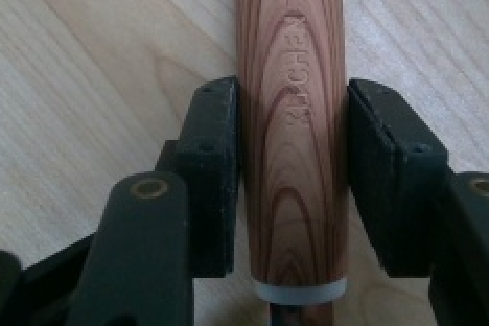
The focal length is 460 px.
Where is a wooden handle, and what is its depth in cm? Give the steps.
Location: (291, 34)
Edge pixels: (241, 79), (343, 76)
Size in pixels = √((343 − 241)² + (79 − 76)²) = 102 px
Physical size ≈ 2.0 cm
Distance from the camera = focal length × physical size ÷ size in pixels = 460 × 2.0 ÷ 102 = 9.0 cm
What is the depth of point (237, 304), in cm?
11.2
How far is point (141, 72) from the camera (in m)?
0.11
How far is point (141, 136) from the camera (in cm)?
11.0
